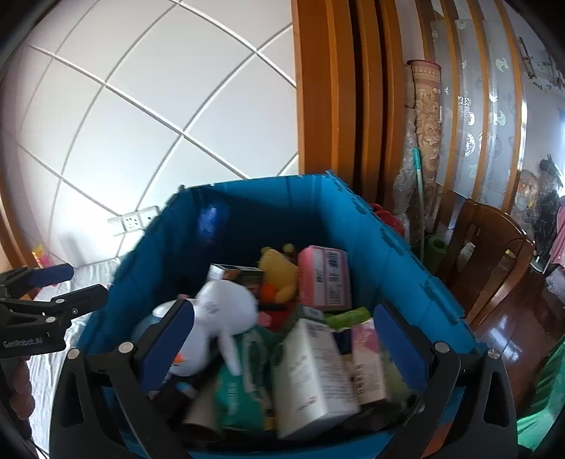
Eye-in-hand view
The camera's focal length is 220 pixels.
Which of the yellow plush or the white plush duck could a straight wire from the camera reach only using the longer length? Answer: the yellow plush
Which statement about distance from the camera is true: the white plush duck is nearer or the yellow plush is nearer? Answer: the white plush duck is nearer
